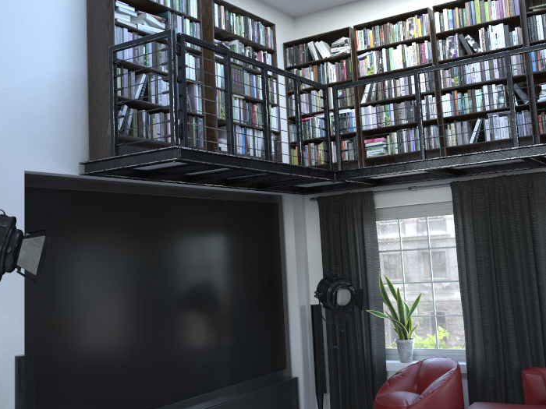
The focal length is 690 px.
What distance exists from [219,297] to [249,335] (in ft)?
1.95

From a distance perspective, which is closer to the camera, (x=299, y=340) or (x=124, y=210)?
(x=124, y=210)

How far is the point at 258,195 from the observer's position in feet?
24.0

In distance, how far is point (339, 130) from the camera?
6.57 m

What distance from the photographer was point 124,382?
220 inches

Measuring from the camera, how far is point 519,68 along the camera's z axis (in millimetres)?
6254

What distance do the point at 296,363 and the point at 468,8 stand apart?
4.10 metres

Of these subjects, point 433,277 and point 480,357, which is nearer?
point 480,357

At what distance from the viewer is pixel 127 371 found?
18.5ft

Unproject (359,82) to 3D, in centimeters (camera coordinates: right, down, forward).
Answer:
(82, -115, 645)

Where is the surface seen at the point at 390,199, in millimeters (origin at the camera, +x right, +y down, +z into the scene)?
(1240, -57, 7246)

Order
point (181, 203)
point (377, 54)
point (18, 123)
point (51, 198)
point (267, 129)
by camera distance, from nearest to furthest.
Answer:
point (18, 123), point (51, 198), point (267, 129), point (181, 203), point (377, 54)

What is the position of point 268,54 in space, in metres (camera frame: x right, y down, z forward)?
(-0.04, -1.54, 7.02)

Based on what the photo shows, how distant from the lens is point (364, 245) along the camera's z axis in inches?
288

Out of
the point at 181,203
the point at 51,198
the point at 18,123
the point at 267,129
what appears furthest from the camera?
the point at 181,203

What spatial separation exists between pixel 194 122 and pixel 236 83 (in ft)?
2.48

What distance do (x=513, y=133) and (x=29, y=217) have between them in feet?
12.5

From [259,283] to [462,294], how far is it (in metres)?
2.05

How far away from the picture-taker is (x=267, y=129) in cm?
569

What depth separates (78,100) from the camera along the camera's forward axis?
527 cm

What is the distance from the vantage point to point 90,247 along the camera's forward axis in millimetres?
5413

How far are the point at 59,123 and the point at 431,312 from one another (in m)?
4.12
